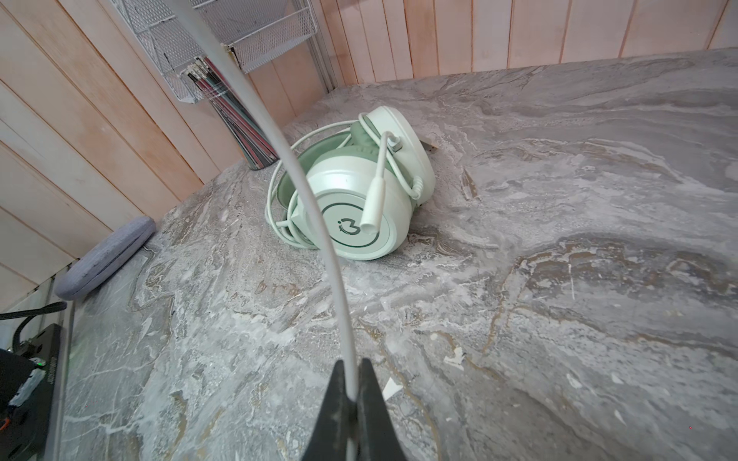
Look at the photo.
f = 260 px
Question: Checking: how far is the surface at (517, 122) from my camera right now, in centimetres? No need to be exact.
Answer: 32 cm.

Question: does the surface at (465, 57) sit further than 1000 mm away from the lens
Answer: Nope.

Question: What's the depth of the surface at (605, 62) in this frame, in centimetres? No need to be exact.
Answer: 34 cm.

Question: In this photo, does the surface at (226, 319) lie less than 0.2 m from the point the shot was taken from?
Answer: Nope.

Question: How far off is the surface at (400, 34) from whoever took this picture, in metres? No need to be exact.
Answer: 0.57 m.

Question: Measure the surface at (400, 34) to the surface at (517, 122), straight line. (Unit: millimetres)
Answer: 379 mm.

